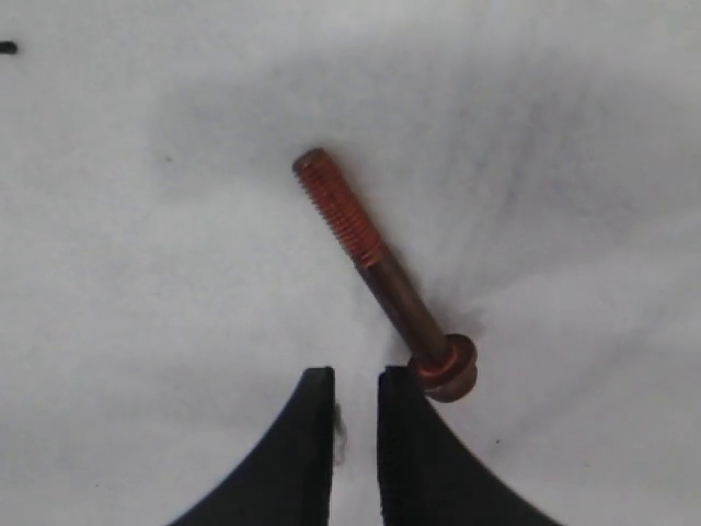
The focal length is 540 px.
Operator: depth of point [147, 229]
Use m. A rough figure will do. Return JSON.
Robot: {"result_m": 0.14}
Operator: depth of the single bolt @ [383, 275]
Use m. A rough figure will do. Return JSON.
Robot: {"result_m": 0.14}
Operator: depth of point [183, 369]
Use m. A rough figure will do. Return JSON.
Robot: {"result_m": 0.16}
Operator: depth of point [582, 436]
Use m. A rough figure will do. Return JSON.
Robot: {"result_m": 0.18}
